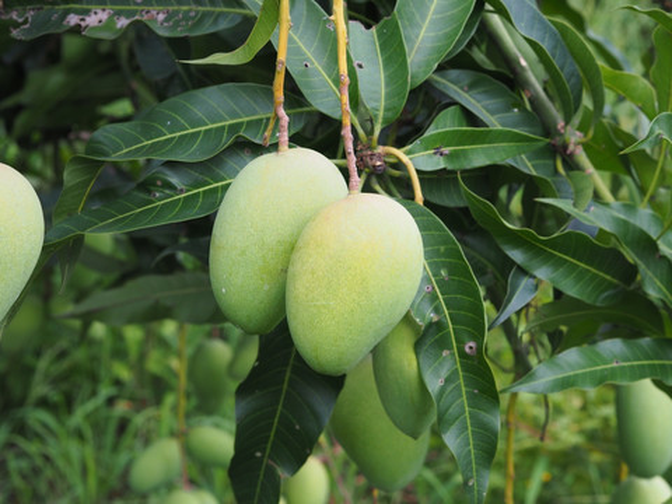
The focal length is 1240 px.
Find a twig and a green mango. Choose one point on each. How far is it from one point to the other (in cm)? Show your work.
Twig: pixel (409, 168), depth: about 73.3 cm
Green mango: pixel (266, 233), depth: about 66.7 cm
Difference in the image plane: about 9.0 cm
Depth difference = 73.3 - 66.7 = 6.6 cm
Straight-line distance = sqrt(difference in the image plane^2 + depth difference^2) = sqrt(9.0^2 + 6.6^2) = 11.2 cm
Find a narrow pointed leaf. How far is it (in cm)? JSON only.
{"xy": [195, 123], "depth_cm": 80.8}
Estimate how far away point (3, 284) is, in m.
0.657
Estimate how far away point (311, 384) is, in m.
0.875
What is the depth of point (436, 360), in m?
0.763
